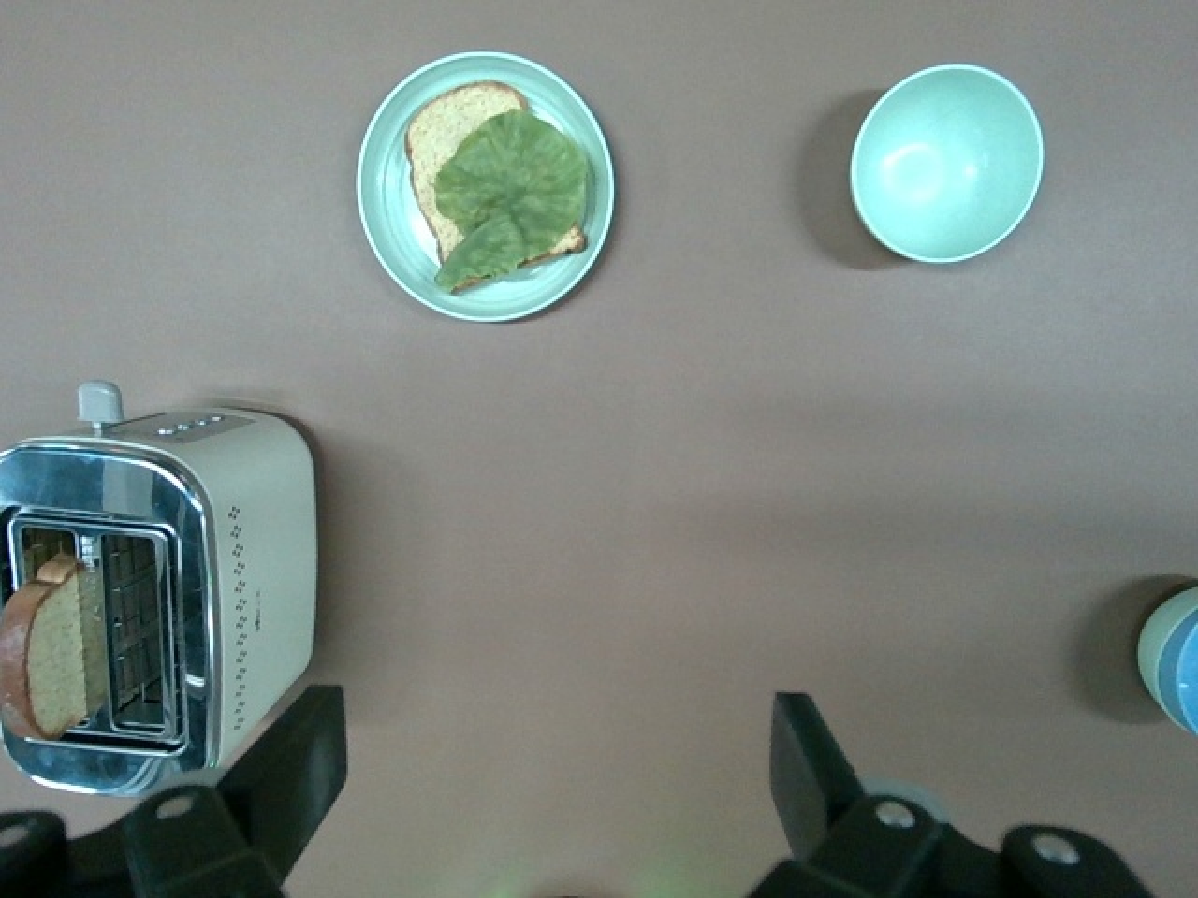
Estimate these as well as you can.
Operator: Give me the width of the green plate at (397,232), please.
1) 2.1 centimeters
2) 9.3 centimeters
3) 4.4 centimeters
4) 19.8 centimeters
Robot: 4
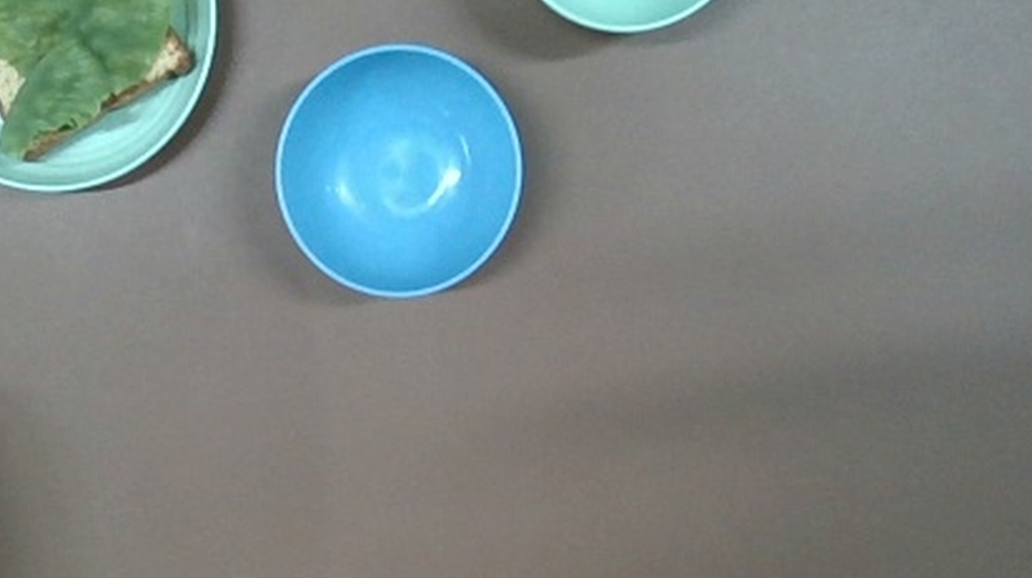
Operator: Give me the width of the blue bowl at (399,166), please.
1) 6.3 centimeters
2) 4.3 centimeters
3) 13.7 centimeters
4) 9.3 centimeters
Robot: 3
